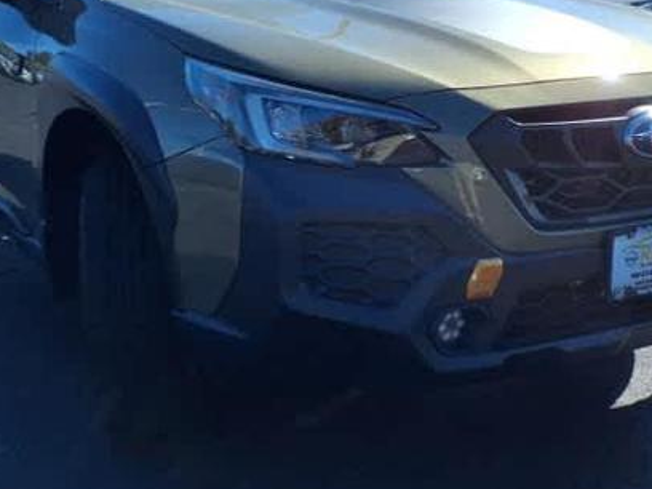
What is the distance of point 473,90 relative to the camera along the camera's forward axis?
9.07 feet

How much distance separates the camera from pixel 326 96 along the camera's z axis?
8.96 feet

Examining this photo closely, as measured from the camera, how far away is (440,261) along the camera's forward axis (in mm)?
2679

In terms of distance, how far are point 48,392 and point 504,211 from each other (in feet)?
5.95

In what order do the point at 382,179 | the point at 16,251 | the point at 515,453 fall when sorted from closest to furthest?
the point at 382,179
the point at 515,453
the point at 16,251

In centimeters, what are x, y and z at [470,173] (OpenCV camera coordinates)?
(34, -17, 271)

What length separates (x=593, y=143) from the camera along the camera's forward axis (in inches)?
112

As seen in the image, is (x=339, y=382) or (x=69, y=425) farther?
(x=69, y=425)

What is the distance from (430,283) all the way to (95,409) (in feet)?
4.82

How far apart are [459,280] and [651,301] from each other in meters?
0.60

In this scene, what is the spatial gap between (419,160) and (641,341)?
0.75m

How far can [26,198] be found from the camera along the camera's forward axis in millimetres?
3802

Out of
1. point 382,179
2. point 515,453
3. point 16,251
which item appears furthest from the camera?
point 16,251

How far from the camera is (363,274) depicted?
2.69 meters

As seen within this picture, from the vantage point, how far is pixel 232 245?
9.05 ft

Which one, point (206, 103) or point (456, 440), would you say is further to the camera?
point (456, 440)

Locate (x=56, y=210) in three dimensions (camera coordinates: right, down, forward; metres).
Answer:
(-0.84, -0.11, 3.64)

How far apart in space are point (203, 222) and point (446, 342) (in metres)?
0.65

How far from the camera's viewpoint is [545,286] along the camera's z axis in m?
2.78

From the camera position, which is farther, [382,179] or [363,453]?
[363,453]

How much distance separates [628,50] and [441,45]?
525mm

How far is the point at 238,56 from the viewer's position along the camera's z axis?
284 cm

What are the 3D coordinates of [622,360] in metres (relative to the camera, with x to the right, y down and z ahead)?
(0.99, 0.38, 3.94)
